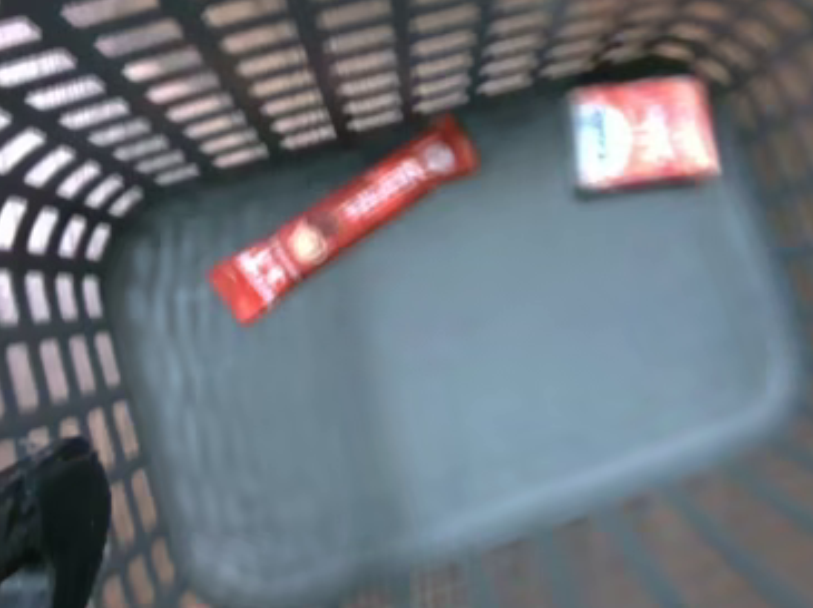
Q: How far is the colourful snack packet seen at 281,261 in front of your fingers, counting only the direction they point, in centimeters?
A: ~26.3 centimeters
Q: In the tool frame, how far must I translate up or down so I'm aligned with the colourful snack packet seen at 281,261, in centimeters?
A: down by 11.5 centimeters
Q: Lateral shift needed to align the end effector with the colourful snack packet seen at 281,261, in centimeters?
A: left by 10.7 centimeters
